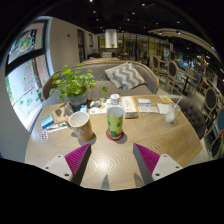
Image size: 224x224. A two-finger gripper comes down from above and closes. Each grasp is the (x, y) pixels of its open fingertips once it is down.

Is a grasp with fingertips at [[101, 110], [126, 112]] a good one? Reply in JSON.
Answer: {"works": false, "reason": "misses"}

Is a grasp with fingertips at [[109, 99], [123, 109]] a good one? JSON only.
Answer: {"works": true}

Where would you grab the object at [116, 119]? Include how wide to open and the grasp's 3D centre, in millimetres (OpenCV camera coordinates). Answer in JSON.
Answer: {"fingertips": [[103, 104], [126, 105]], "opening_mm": 78, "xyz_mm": [8, -21, 290]}

